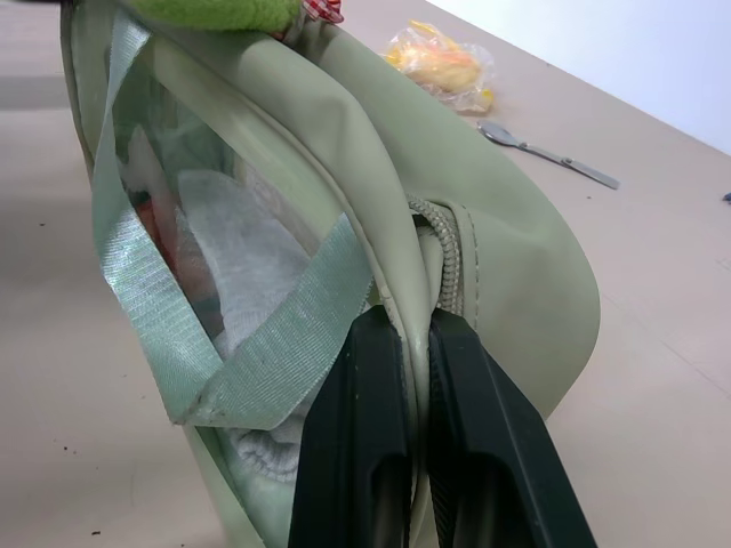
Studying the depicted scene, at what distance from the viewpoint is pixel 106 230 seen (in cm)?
17.5

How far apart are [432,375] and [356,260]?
35mm

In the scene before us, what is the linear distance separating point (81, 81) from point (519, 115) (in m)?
0.432

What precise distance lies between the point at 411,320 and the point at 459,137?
0.065 metres

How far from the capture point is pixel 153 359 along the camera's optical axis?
0.153 metres

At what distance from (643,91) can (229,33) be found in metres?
0.620

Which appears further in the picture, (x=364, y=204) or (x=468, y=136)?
(x=468, y=136)

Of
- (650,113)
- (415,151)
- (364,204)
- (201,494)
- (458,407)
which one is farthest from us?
(650,113)

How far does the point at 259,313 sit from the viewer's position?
0.167m

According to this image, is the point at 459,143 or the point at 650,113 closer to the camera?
the point at 459,143

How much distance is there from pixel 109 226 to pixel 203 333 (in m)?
0.064

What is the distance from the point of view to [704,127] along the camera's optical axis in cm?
53.0

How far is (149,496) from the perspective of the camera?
177 millimetres

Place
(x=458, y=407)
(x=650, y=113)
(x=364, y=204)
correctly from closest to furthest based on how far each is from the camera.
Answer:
1. (x=458, y=407)
2. (x=364, y=204)
3. (x=650, y=113)

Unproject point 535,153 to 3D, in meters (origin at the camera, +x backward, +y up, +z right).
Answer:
(-0.430, 0.115, 0.169)

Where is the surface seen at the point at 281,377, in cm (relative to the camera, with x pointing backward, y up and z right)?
(-12.1, -2.8, -2.1)

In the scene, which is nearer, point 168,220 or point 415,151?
point 415,151

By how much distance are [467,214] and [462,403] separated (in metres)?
0.051

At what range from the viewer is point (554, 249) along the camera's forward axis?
0.367ft

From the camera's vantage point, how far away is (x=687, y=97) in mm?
535

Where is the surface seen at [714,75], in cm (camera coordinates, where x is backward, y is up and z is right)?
(-50.8, 22.6, 40.6)

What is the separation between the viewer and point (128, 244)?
0.562 ft

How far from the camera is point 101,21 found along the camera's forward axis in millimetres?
171
